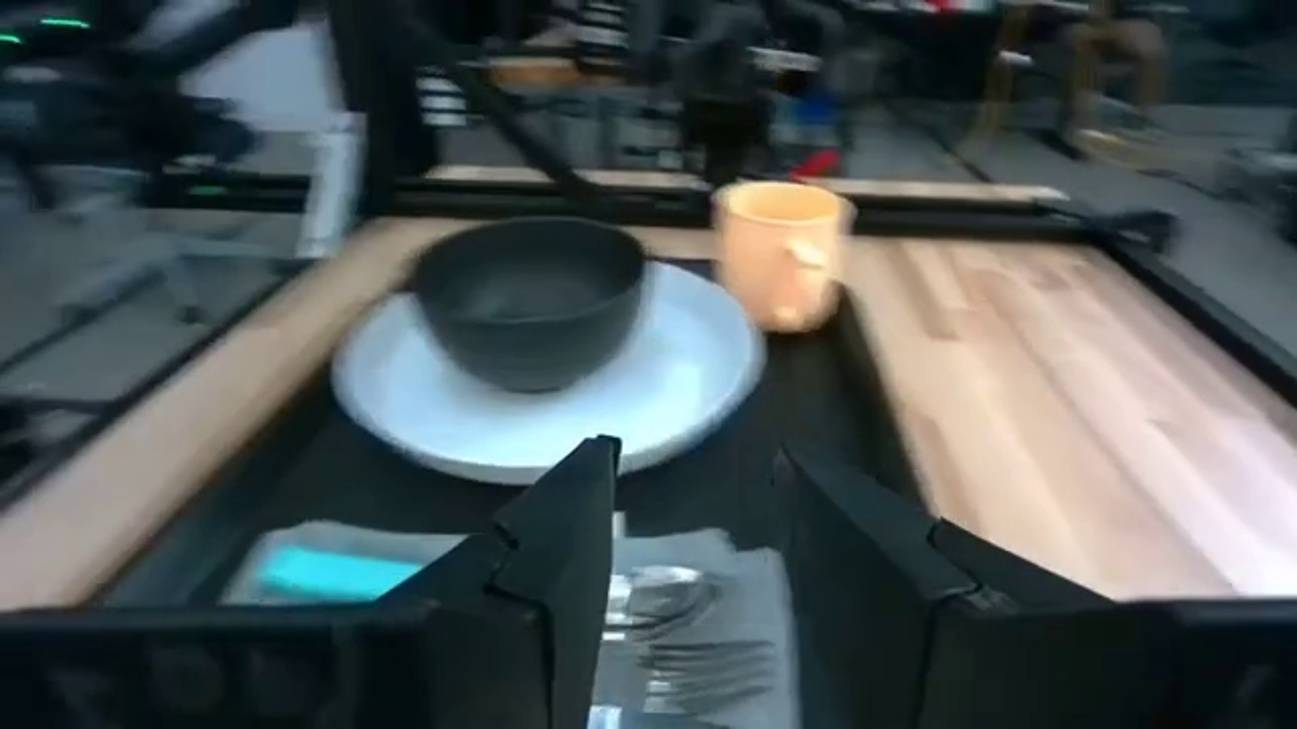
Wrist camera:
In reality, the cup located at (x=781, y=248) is 8.7 cm wide.
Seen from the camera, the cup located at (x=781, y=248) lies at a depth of 42.9 cm.
